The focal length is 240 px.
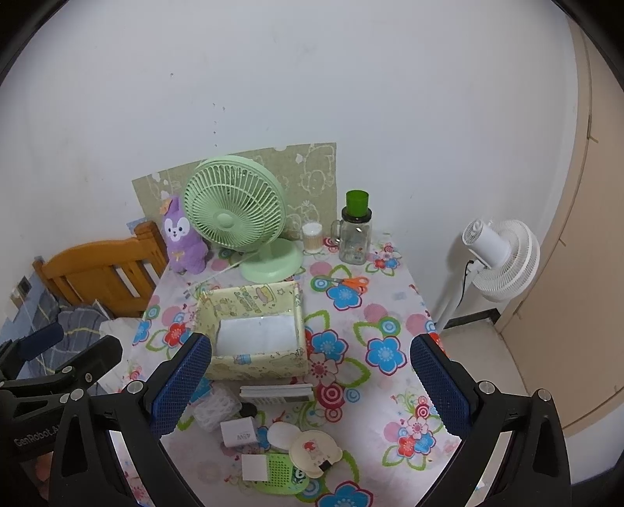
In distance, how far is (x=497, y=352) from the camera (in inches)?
40.82

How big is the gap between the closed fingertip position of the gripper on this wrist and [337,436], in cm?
30.5

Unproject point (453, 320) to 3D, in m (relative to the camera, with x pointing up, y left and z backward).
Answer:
(-0.310, -0.831, -1.197)

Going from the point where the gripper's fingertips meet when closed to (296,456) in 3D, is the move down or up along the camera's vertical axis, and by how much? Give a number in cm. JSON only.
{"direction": "down", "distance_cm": 24.5}

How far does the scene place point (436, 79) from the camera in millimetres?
417

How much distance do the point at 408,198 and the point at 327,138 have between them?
0.30 m

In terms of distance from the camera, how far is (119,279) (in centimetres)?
75.3

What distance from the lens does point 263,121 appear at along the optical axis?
49.6cm

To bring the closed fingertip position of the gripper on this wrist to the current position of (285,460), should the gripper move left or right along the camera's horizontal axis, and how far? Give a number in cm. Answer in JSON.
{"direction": "left", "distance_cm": 4.0}

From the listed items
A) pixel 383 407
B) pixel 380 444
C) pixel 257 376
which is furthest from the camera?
pixel 257 376

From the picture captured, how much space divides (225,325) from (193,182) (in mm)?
302

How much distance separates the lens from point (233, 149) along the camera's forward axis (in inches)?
21.01

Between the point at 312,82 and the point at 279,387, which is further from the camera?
the point at 312,82

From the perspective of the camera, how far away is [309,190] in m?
0.63

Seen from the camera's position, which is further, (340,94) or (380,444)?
(340,94)

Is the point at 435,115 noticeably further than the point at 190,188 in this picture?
Yes

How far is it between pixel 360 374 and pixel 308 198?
46.8cm

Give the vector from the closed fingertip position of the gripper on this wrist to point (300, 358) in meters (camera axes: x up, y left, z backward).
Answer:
(-0.105, 0.016, -0.224)

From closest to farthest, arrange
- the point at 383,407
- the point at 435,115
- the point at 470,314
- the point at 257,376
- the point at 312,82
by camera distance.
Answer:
the point at 383,407 → the point at 257,376 → the point at 312,82 → the point at 435,115 → the point at 470,314

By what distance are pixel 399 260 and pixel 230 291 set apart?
1.437ft

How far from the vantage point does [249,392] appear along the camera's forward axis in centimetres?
34.6

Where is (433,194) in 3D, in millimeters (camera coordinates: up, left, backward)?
(227, -384, -653)

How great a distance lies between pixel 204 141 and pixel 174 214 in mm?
213

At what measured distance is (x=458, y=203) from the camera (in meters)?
0.68

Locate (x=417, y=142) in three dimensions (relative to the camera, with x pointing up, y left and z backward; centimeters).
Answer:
(34.0, -29.3, -54.6)

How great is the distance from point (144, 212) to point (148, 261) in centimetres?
20.0

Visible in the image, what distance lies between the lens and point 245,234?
45.2cm
